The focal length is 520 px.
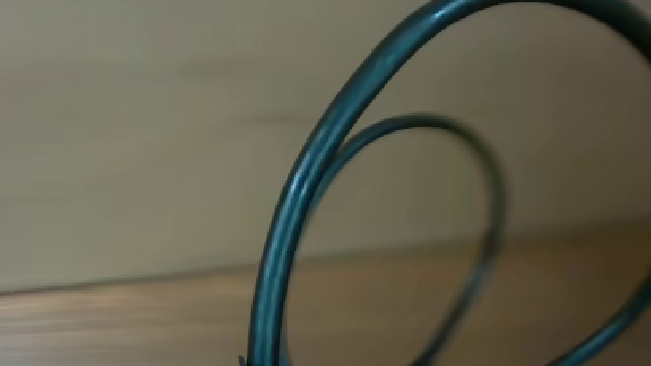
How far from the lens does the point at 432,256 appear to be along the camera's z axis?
18.67 inches

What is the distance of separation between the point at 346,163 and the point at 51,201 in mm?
205

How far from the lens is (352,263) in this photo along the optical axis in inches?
18.26

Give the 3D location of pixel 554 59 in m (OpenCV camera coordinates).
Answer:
(0.128, -0.069, 0.311)

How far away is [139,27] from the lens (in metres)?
0.25

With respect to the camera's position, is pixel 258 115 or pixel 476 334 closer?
pixel 258 115

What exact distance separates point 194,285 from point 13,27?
0.875ft

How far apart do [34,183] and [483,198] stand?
0.33 metres

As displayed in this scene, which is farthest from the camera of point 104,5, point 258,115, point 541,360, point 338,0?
point 541,360

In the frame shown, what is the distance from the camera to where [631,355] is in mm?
431

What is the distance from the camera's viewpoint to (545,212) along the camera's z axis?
444 mm

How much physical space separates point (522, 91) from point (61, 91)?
0.27 m

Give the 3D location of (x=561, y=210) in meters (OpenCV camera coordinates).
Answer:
(0.190, 0.023, 0.445)

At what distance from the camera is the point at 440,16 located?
101 millimetres

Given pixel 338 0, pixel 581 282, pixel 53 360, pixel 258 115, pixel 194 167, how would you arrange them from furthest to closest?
pixel 581 282
pixel 53 360
pixel 194 167
pixel 258 115
pixel 338 0

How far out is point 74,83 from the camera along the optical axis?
26.4cm

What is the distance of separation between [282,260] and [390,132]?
0.832 ft

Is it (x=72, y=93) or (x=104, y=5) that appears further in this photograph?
(x=72, y=93)

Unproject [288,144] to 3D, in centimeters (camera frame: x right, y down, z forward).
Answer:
(-2.4, -2.5, 33.1)

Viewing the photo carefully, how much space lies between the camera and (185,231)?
39.3 cm

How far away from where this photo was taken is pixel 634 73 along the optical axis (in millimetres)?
333

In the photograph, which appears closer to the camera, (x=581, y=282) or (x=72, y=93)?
(x=72, y=93)

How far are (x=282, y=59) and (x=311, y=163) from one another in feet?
0.64
